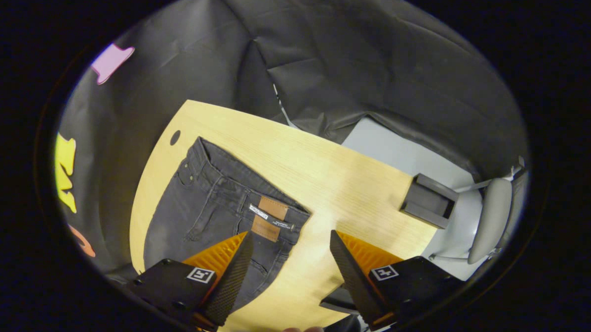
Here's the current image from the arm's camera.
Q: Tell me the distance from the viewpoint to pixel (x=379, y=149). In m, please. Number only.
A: 0.936
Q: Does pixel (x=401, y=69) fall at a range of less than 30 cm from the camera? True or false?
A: False.
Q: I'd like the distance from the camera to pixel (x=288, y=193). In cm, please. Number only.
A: 22.4
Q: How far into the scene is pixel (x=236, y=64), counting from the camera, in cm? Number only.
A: 49.5
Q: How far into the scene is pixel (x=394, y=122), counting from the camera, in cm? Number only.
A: 85.2
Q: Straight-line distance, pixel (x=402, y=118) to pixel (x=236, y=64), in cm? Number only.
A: 95.4
